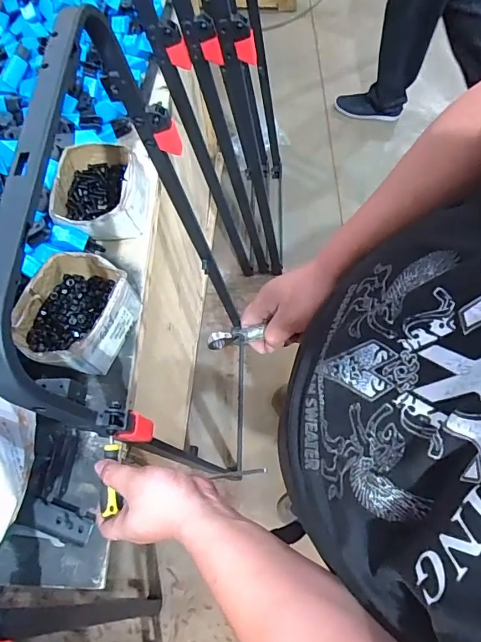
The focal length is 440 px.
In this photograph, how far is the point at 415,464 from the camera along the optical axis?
241mm

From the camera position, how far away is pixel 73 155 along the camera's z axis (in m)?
0.795

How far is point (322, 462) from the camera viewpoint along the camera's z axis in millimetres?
313

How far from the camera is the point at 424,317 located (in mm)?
248

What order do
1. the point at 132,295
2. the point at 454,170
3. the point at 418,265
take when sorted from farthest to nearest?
the point at 132,295 > the point at 454,170 > the point at 418,265

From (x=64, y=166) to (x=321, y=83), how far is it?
1.919m

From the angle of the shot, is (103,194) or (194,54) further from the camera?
(194,54)

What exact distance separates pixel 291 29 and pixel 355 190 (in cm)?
129.3

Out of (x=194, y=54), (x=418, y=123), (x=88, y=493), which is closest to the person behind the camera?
(x=88, y=493)

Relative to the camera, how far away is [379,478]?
0.843 ft

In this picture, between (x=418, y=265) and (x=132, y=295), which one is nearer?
(x=418, y=265)

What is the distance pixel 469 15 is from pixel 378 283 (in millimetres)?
1878

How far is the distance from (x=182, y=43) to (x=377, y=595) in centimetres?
95.5

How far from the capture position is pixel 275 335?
1.555ft

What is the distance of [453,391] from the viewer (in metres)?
0.238

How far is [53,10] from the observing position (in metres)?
1.023

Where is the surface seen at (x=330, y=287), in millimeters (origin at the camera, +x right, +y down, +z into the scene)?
(94, -35, 455)

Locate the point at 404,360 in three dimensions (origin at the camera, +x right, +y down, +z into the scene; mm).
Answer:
(100, 24, 266)

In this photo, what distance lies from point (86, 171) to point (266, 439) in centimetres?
93.3

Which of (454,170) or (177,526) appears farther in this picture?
(177,526)

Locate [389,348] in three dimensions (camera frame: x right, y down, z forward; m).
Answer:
(0.094, 0.017, 0.275)

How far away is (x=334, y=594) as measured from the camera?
1.116 ft

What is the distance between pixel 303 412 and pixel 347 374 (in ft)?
0.167
